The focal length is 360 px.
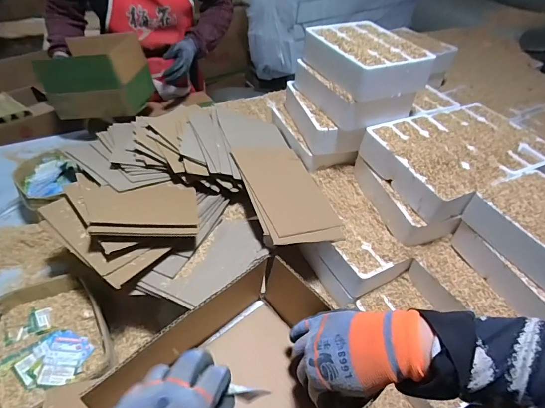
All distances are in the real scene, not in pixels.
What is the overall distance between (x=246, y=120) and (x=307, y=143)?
0.280 metres

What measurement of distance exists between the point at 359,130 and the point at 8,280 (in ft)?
2.747

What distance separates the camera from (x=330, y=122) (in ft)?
2.586

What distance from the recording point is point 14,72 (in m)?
1.608

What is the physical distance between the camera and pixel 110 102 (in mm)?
1030

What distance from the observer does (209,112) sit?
87.3cm

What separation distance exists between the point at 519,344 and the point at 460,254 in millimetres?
450

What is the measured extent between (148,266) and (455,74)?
137.4 centimetres

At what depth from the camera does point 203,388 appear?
28.8 cm

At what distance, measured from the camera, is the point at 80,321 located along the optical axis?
0.664 meters

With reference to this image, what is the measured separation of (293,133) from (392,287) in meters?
0.428

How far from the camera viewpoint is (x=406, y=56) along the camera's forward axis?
0.717 meters

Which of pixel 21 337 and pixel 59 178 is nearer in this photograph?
pixel 21 337

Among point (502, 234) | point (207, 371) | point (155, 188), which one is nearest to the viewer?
point (207, 371)

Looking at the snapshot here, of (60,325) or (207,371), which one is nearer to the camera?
(207,371)

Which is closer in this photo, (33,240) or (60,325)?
(60,325)

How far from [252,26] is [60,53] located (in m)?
1.250

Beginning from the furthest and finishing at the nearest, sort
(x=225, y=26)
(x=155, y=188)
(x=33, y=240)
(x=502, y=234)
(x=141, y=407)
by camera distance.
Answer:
(x=225, y=26) > (x=33, y=240) > (x=155, y=188) > (x=502, y=234) > (x=141, y=407)

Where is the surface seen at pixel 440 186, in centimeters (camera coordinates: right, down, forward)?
(31.2, -3.2, 66.4)

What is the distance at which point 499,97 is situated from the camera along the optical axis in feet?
4.278

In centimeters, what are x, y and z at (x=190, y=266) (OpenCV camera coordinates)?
(-15.0, 11.5, 65.4)

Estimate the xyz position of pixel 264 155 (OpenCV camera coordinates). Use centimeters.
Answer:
(-1.9, -11.4, 83.8)

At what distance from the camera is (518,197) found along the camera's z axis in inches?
25.43
